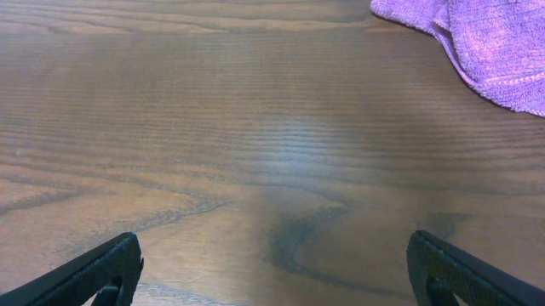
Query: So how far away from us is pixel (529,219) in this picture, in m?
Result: around 0.175 m
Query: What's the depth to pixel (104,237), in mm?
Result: around 188 mm
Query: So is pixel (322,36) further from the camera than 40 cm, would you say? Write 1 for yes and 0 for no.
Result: 0
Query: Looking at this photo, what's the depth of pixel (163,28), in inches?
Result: around 11.5 in
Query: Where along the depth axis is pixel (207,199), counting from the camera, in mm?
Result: around 197 mm
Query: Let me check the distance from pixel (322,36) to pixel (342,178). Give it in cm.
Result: around 14.9 cm
